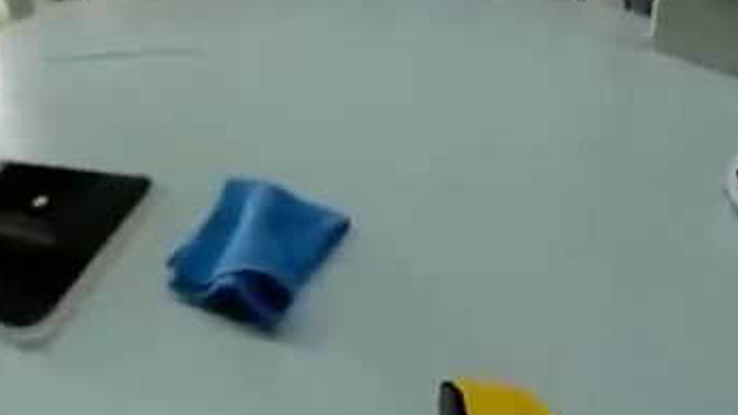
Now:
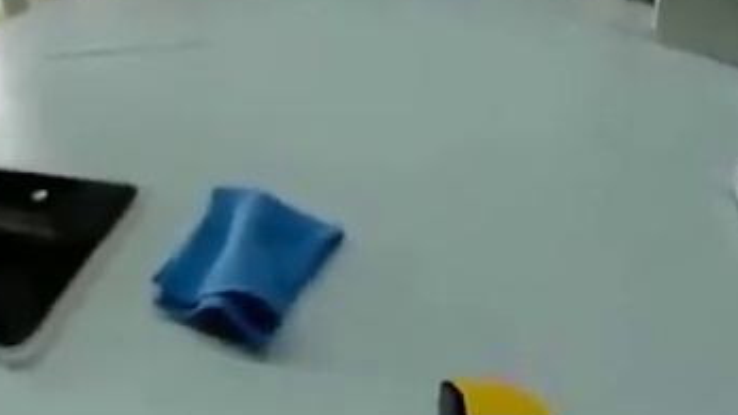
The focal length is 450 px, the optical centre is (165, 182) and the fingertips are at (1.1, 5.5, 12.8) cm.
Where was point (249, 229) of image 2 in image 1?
[260, 217]
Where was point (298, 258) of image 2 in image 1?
[308, 242]
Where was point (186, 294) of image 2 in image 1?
[199, 276]
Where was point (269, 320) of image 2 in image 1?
[281, 298]
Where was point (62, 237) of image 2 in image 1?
[61, 244]
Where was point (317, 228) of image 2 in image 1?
[326, 216]
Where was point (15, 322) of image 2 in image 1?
[29, 305]
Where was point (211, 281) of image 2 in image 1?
[225, 263]
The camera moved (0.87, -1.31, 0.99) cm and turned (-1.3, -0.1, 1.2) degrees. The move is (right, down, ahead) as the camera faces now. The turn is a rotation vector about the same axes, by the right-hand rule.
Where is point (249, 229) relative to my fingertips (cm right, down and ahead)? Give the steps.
In image 1: (260, 217)
Lens distortion: small
Corrected for the turn = (260, 217) rotated by (1.3, 0.1, -1.2) degrees = (261, 205)
Parallax in y = 205 − 229 = -24 px
Pixels from centre = 205 − 182 = 23 px
Depth = (focal length × move down − pixels from centre × move ahead) ÷ parallax = (450 × (-1.31) − 23 × 0.99) ÷ (-24) = (-589.5 − 22.77) ÷ (-24) = -612.27 ÷ (-24) = 25.5 cm
Right of the camera = (x − centre x) × depth ÷ focal length = (249 − 165) × 25.5 ÷ 450 = 4.8 cm
Down from the camera = (y − centre y) × depth ÷ focal length = (229 − 182) × 25.5 ÷ 450 = 2.7 cm
From the fingertips = (right, down, depth) − fingertips = (4.8, 2.7, 25.5) − (1.1, 5.5, 12.8) = (3.7, -2.8, 12.7) cm
Would the fingertips close on that exact spot? no
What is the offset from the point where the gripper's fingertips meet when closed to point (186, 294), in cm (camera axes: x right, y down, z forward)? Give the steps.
In image 1: (199, 276)
Lens distortion: small
Corrected for the turn = (199, 276) rotated by (1.3, 0.1, -1.2) degrees = (201, 265)
Parallax in y = 265 − 294 = -29 px
Pixels from centre = 265 − 182 = 83 px
Depth = (focal length × move down − pixels from centre × move ahead) ÷ parallax = (450 × (-1.31) − 83 × 0.99) ÷ (-29) = (-589.5 − 82.17) ÷ (-29) = -671.67 ÷ (-29) = 23.2 cm
Right of the camera = (x − centre x) × depth ÷ focal length = (186 − 165) × 23.2 ÷ 450 = 1.1 cm
Down from the camera = (y − centre y) × depth ÷ focal length = (294 − 182) × 23.2 ÷ 450 = 5.8 cm
From the fingertips = (right, down, depth) − fingertips = (1.1, 5.8, 23.2) − (1.1, 5.5, 12.8) = (0.0, 0.3, 10.4) cm
Would the fingertips close on that exact spot? no
